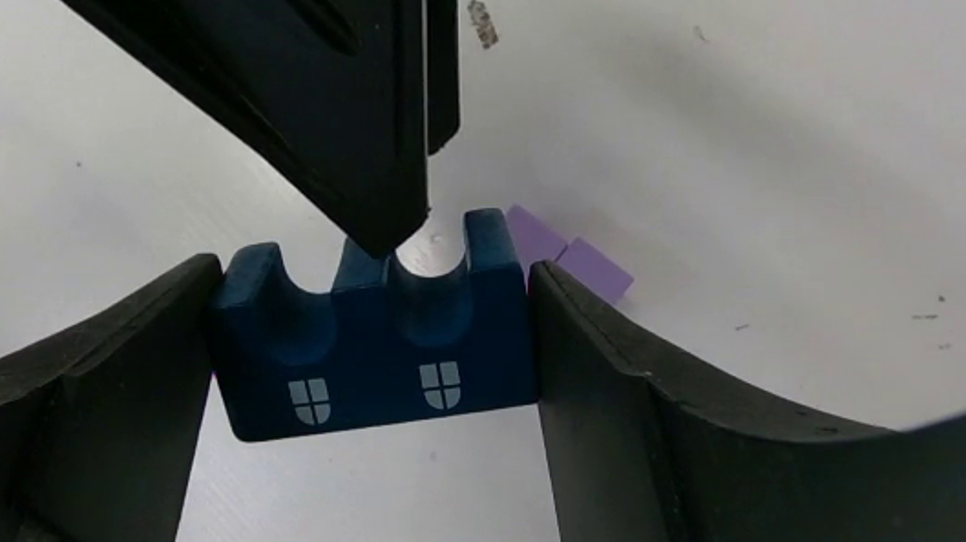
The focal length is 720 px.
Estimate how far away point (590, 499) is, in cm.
9.8
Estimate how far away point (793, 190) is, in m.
0.350
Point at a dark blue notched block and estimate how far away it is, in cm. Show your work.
Position in the image: (399, 345)
Opposite edges: (212, 352), (526, 303)
Span in pixels = sqrt((526 - 212)^2 + (352 - 303)^2) = 318 px
Physical span ≈ 5.7 cm
Distance = focal length * physical span / span in pixels = 720 * 5.7 / 318 = 12.9 cm
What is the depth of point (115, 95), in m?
0.429
